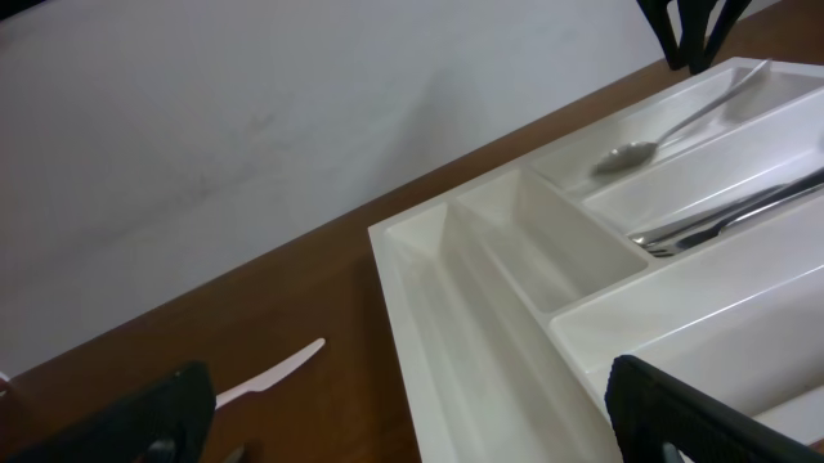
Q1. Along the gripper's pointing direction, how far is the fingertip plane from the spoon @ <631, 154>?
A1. approx. 363 mm

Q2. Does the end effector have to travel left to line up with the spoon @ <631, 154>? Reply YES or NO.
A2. NO

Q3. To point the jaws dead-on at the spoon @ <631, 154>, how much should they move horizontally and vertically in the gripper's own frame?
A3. right: 232 mm, then down: 48 mm

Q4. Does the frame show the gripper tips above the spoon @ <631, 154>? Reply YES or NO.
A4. NO

